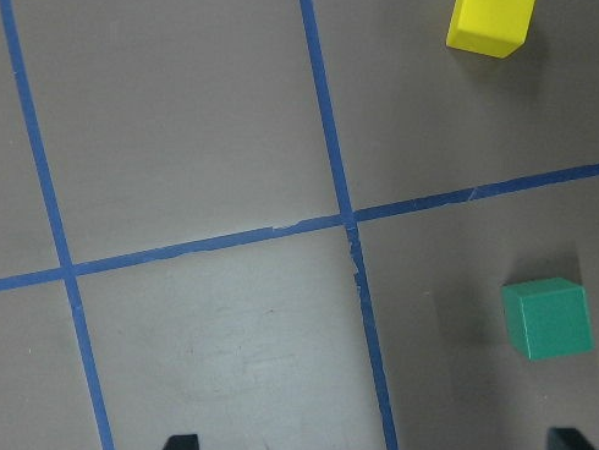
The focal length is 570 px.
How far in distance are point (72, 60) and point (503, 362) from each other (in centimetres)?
43.2

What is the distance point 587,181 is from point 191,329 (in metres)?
0.348

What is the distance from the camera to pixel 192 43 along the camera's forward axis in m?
0.464

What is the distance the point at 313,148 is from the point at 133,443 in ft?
0.969

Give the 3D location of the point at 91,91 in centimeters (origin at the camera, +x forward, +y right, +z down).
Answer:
(47.2, -16.9, -10.9)

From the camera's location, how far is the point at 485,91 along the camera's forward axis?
17.79 inches

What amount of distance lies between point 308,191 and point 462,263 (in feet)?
0.460

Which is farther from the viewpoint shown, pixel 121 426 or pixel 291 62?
pixel 121 426

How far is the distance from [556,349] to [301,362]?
202mm

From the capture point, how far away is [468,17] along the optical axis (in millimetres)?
399

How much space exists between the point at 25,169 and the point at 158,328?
171mm

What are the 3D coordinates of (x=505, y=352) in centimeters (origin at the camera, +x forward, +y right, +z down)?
(46.4, 17.2, 10.7)

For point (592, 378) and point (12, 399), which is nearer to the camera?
point (592, 378)

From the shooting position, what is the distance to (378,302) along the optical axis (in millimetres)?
469

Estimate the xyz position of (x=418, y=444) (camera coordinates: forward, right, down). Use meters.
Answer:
(0.474, 0.101, 0.187)

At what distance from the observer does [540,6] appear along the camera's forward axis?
445mm

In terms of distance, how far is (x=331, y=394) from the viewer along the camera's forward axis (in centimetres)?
47.6

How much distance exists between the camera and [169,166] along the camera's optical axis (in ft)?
1.549

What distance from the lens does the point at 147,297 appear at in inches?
18.93

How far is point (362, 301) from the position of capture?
1.540 feet

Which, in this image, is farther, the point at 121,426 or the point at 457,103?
the point at 121,426
